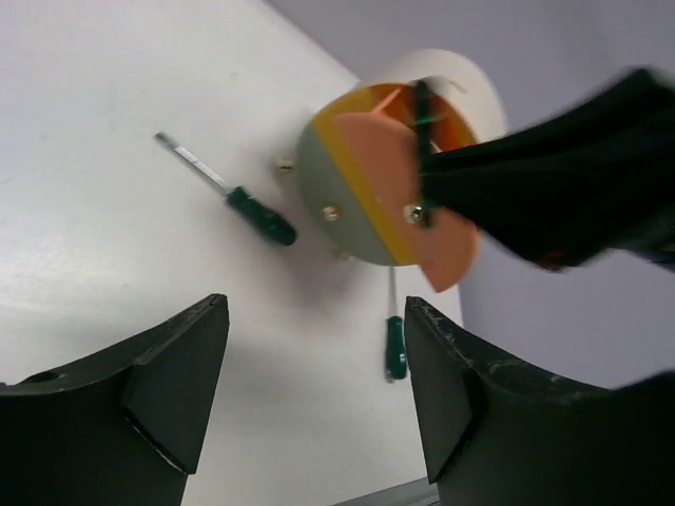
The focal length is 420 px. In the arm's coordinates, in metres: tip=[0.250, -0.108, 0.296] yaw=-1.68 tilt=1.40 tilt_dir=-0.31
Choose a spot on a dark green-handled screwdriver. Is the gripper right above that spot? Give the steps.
Dark green-handled screwdriver: at (272, 226)
Going straight down, the gripper lands at: (50, 376)
Gap right in the picture ≈ 0.181 m
Gap up in the picture ≈ 0.193 m
Picture right, in the arm's axes = (cos(yaw), sin(yaw)) = (cos(-1.68), sin(-1.68)) = (-0.109, -0.994)
Picture up, in the arm's axes = (-sin(yaw), cos(yaw)) = (0.994, -0.109)
Move = gap right × picture right + gap up × picture up = 0.181 × (-0.109, -0.994) + 0.193 × (0.994, -0.109) = (0.172, -0.201) m
Goal = tip + move = (0.250, -0.108) + (0.172, -0.201) = (0.422, -0.309) m
Length of the move = √(0.172² + (-0.201)²) = 0.265 m
Lined up (within 0.02 m)? 0.265 ≥ 0.02, so no
